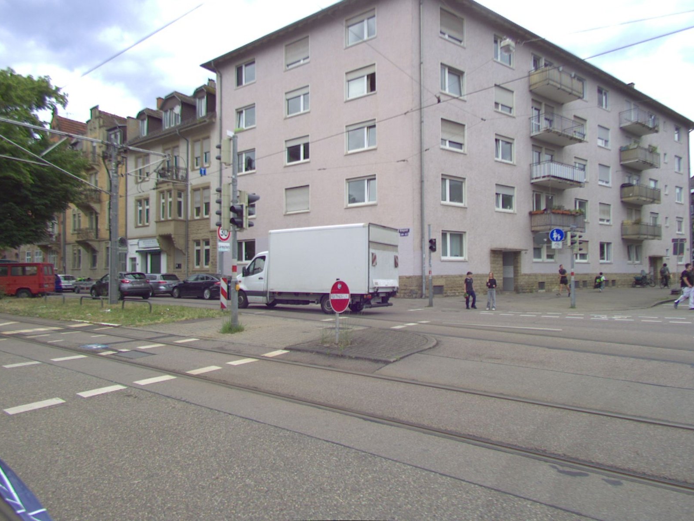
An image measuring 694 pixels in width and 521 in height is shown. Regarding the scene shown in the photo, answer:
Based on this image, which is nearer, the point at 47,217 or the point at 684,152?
the point at 47,217

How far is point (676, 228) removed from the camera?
136 ft

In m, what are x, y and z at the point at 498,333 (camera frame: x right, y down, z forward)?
(3.58, 1.68, 10.24)

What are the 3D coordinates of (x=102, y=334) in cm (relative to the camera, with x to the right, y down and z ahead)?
(-614, 180, 1084)

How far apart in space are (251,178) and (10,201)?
500 inches

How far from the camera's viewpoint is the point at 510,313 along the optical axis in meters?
16.9

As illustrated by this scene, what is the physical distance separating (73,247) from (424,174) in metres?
37.1

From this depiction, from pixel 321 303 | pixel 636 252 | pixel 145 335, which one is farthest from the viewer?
pixel 636 252

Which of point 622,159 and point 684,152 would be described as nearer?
point 622,159

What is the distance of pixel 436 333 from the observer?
10.3 m

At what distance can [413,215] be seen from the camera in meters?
21.4

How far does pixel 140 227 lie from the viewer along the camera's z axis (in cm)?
3556

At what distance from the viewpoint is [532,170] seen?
27.0 meters

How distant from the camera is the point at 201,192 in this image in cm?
3120

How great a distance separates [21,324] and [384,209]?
51.3 feet

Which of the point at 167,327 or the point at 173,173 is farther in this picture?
the point at 173,173

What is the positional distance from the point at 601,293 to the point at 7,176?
109 ft

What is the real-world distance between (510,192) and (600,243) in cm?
1141

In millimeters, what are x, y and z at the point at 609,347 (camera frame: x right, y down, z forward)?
(4924, 1589, 8161)

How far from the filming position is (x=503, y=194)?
2584cm

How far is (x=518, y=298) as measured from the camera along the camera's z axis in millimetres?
23770

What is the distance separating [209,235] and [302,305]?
663 inches

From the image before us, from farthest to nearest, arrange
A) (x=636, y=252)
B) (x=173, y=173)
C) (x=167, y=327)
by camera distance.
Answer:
1. (x=636, y=252)
2. (x=173, y=173)
3. (x=167, y=327)
